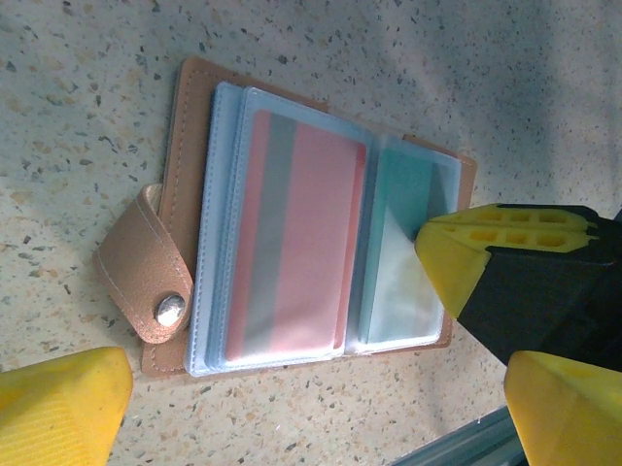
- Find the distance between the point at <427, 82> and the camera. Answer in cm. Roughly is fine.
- around 19 cm
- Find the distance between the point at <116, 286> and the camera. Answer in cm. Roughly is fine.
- around 10 cm
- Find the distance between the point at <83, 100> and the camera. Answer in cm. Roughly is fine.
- around 11 cm
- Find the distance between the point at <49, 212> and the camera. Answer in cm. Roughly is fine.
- around 11 cm
